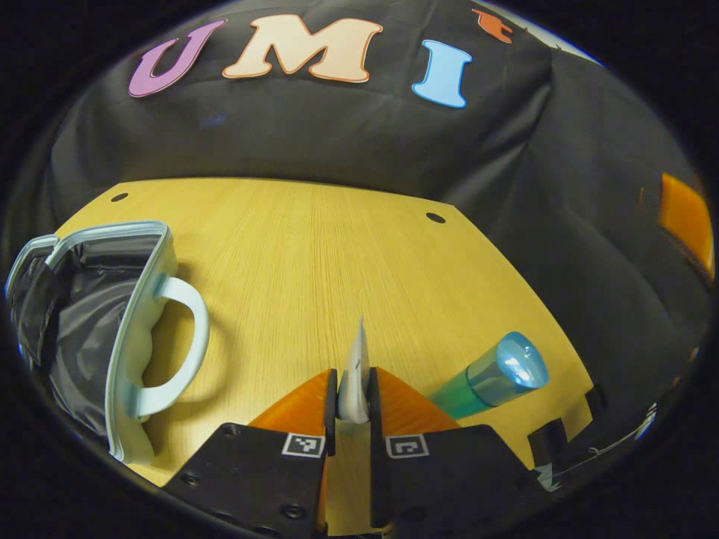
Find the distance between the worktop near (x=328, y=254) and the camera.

35.7 cm.

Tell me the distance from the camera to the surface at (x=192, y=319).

20.7 cm.

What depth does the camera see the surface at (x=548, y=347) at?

29.2 cm.

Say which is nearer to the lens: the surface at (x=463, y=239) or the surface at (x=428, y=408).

The surface at (x=428, y=408).

